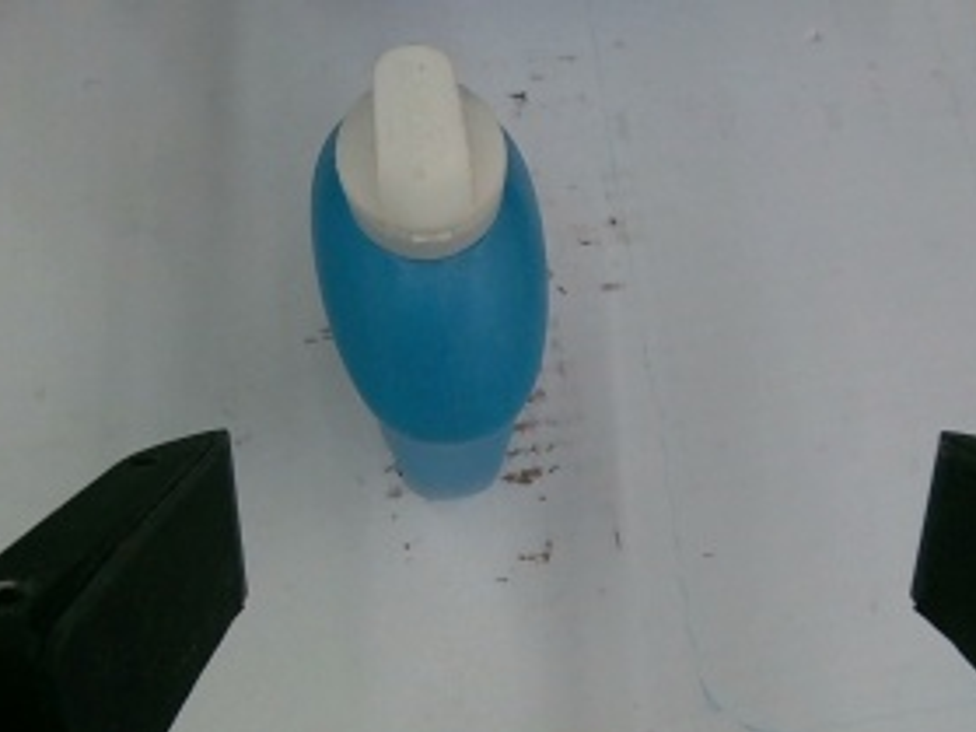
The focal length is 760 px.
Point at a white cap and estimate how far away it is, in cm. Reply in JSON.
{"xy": [421, 148], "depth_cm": 14.0}
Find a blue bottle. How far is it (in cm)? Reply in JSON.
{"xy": [428, 229], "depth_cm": 14.6}
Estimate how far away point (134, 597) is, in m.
0.072
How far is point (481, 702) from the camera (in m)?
0.303
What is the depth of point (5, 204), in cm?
33.2
